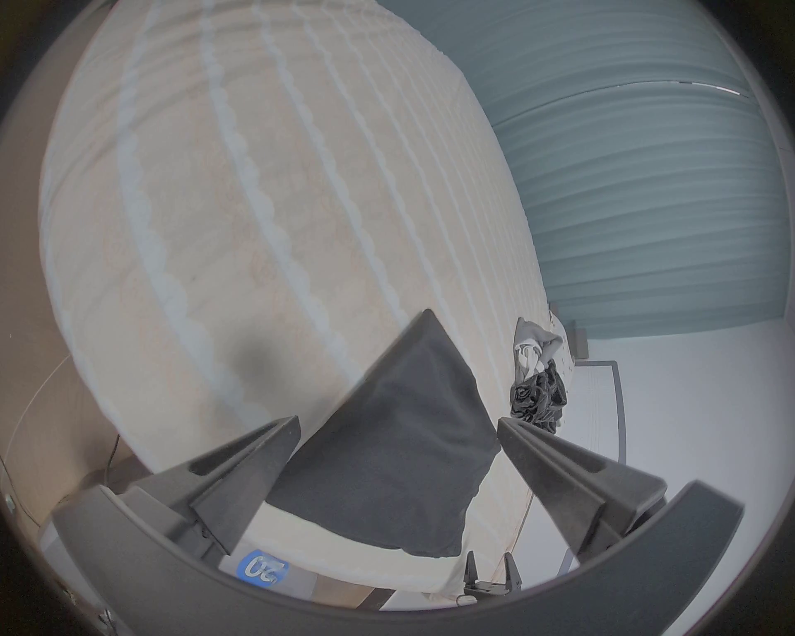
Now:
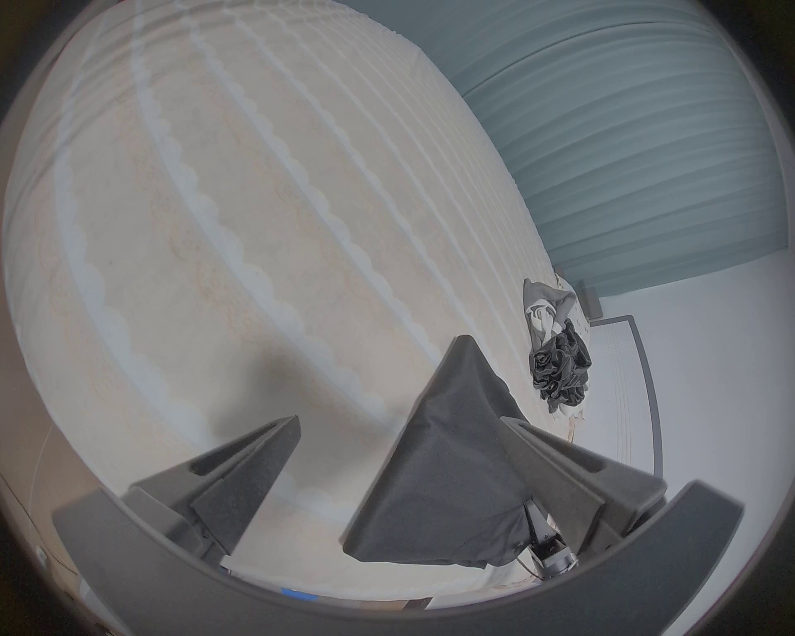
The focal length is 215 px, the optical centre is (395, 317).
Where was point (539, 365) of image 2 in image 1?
[518, 398]
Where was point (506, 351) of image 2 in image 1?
[491, 382]
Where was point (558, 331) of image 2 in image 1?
[540, 369]
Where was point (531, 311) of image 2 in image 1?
[519, 348]
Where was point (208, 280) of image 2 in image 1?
[281, 309]
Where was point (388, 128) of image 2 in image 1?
[428, 171]
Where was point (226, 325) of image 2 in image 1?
[292, 347]
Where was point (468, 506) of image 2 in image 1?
[440, 507]
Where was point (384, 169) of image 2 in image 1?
[420, 215]
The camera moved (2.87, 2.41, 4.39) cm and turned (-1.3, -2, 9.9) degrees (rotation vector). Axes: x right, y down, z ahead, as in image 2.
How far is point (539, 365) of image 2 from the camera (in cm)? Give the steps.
Same point in image 1: (518, 398)
Lens distortion: too large to triangulate
Depth by eye ≈ 40.6 cm
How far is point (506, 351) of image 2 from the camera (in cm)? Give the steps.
Same point in image 1: (491, 382)
Lens distortion: too large to triangulate
Depth by eye ≈ 32.9 cm
